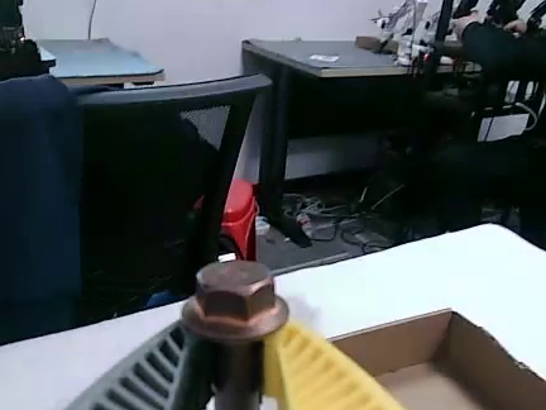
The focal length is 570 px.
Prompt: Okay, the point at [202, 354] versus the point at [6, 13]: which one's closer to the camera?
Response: point at [202, 354]

